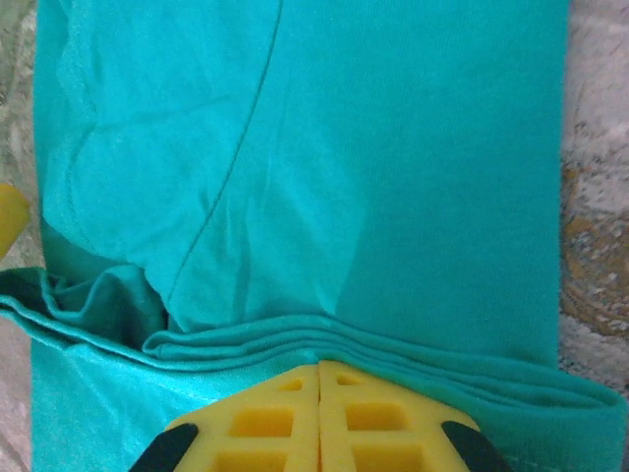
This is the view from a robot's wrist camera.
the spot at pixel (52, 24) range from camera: 17 centimetres
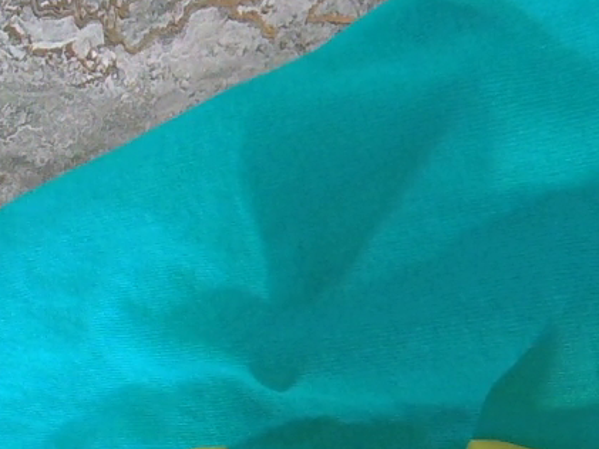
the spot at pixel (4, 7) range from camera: 14 centimetres
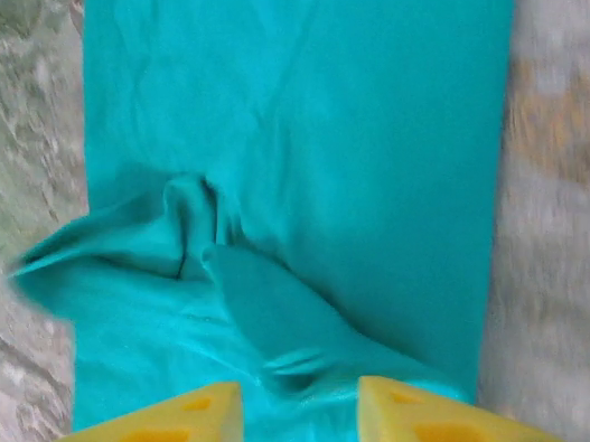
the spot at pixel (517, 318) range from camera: 14 centimetres
